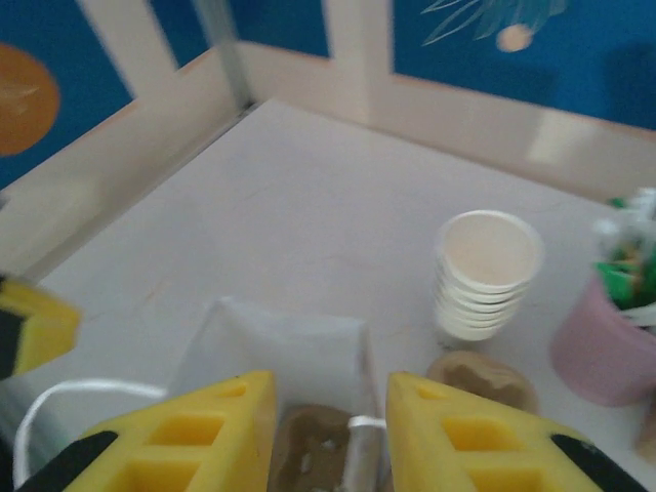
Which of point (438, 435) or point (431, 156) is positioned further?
point (431, 156)

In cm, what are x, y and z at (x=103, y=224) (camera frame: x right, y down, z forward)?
(-43.4, -4.1, 78.0)

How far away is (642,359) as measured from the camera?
0.351 m

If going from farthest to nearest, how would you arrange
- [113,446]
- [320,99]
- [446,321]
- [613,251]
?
[320,99], [446,321], [613,251], [113,446]

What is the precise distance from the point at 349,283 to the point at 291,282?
0.283 feet

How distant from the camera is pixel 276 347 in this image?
30.0 cm

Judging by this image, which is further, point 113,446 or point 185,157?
point 185,157

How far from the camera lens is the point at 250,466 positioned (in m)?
0.069

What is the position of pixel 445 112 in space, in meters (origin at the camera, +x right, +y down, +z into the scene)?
(0.202, -0.226, 0.678)

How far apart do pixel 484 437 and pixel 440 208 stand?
1.994 feet

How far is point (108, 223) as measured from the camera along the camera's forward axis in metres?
0.758

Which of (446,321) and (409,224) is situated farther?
(409,224)

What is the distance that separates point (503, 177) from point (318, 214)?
0.317 m

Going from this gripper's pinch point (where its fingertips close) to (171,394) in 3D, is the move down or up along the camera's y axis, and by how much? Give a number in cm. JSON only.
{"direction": "down", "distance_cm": 5.6}

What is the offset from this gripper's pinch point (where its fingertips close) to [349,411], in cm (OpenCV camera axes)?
(2.2, 13.8, 32.2)

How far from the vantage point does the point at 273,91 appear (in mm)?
908

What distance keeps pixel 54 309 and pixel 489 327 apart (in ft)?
1.250

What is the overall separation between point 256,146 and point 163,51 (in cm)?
24.8

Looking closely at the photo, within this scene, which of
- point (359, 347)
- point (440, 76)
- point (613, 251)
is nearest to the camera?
point (359, 347)

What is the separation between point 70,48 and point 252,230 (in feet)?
1.348

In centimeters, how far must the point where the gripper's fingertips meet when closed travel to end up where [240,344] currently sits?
23.5

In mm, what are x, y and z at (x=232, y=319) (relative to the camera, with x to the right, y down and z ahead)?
(-66, 52, 285)

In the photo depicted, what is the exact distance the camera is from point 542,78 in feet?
1.800

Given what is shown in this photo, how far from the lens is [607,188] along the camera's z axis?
0.603 metres

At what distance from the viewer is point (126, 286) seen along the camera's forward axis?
0.646m

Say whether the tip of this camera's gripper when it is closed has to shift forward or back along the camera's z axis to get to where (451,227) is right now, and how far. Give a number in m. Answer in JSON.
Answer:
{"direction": "forward", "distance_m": 0.291}

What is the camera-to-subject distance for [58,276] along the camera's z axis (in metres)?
0.684
